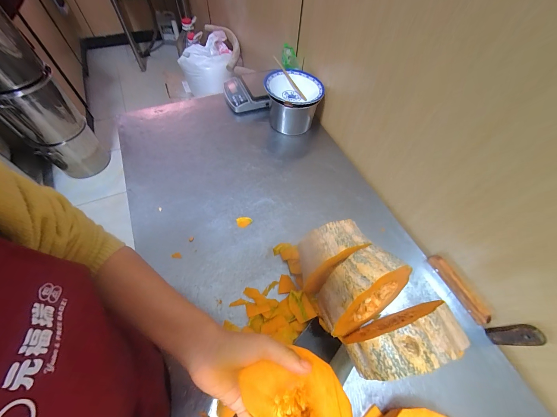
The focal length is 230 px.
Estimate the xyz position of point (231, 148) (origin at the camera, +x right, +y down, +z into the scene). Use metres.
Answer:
(-0.137, -0.175, 0.678)

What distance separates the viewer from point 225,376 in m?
0.242

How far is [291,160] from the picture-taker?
0.674 metres

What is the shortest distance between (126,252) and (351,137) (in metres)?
0.628

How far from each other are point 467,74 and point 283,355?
489 millimetres

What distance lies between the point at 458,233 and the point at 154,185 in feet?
2.320

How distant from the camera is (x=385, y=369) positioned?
0.300m

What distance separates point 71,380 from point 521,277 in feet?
1.968

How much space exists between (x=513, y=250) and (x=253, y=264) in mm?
467

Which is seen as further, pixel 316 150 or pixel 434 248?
pixel 316 150

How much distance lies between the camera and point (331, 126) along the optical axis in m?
0.729

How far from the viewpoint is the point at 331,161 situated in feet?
2.166

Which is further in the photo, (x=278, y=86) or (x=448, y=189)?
(x=278, y=86)

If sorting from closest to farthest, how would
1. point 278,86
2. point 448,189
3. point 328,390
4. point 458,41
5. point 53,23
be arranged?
point 328,390, point 458,41, point 448,189, point 278,86, point 53,23

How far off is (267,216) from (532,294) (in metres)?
0.506

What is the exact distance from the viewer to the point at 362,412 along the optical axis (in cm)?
38.5

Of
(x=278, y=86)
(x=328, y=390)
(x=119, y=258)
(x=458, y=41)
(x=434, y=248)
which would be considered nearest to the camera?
(x=328, y=390)

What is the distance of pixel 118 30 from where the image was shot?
206.7 centimetres

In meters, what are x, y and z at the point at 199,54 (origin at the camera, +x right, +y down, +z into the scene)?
(-0.397, -0.775, 1.172)

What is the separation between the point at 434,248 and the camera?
53.3 centimetres

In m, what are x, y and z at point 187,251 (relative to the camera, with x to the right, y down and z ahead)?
(-0.204, 0.096, 0.524)

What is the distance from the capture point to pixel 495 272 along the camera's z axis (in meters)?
0.434

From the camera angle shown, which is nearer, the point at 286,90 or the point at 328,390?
the point at 328,390
